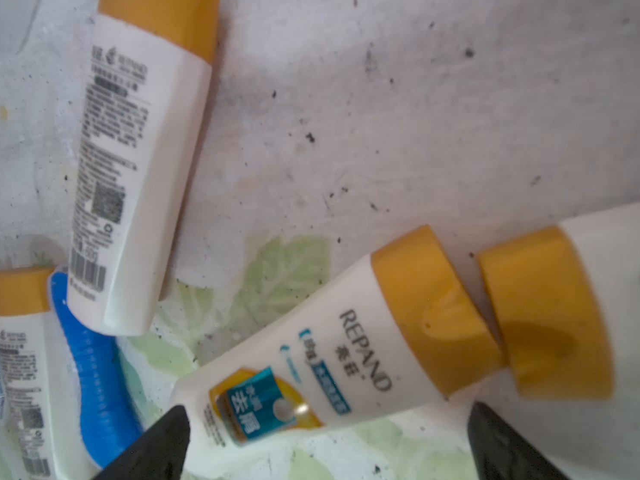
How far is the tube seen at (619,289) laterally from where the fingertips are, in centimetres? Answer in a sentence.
It's 6.0 cm right.
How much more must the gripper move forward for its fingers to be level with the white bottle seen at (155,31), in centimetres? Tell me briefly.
About 4.0 cm along the axis.
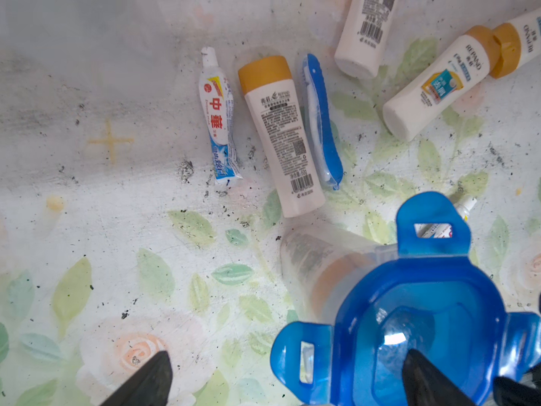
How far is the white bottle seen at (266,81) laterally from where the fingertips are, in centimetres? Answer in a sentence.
It's 1.8 cm left.
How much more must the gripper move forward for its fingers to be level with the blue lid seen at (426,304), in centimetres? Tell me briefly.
About 1.6 cm along the axis.
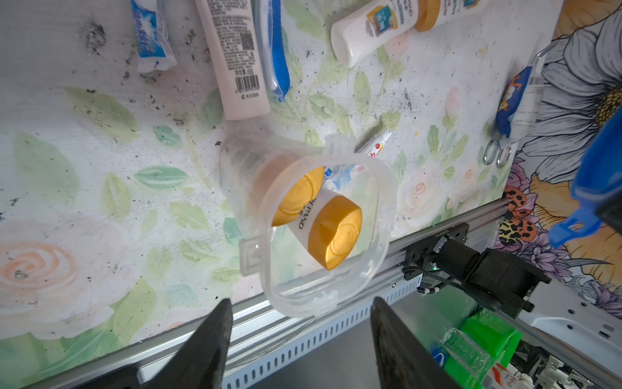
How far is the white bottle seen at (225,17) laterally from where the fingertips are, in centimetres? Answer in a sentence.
It's 5.5 cm left.
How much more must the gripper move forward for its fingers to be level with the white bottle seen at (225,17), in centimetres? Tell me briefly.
About 12.3 cm along the axis.
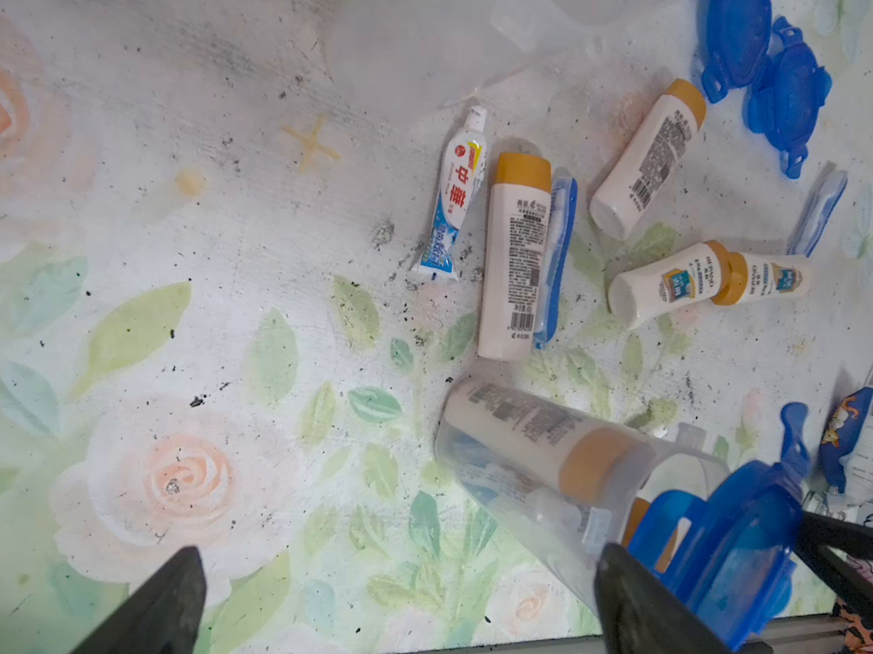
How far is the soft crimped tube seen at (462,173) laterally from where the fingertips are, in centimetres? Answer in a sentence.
It's 3.3 cm right.
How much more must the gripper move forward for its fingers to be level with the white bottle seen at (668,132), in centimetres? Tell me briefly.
About 27.5 cm along the axis.
